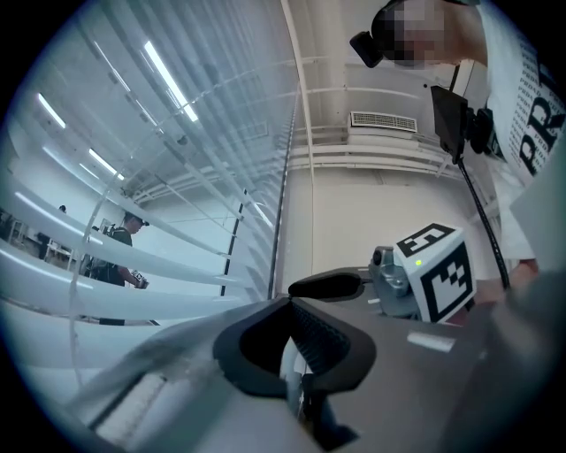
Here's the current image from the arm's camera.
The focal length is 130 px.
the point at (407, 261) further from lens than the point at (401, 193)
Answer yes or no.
No.

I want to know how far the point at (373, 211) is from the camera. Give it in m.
Somewhere near 1.49m.

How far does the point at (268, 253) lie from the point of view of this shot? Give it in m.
Somewhere near 0.17m.

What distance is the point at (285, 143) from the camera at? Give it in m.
0.25m, roughly.

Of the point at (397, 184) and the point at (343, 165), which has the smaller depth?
The point at (343, 165) is the nearer one.

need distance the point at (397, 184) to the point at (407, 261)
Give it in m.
2.32m

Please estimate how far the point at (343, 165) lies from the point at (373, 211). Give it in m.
Somewhere around 0.67m.

